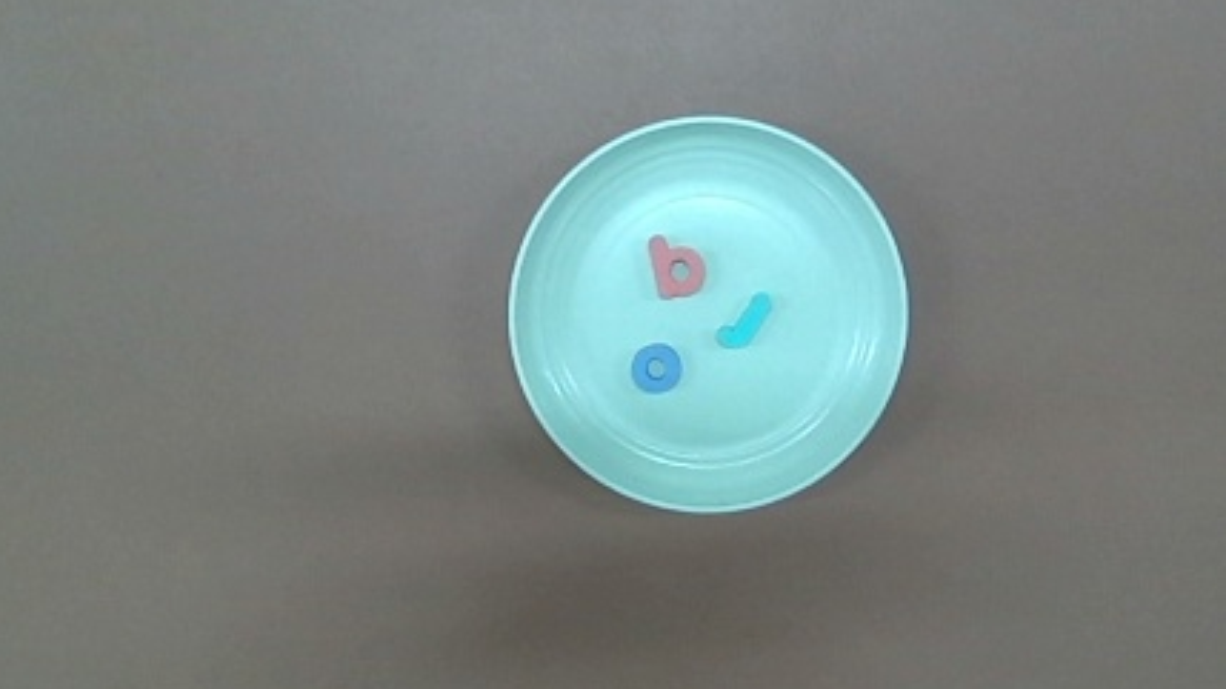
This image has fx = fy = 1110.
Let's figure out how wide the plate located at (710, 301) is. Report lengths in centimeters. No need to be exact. 20 cm.
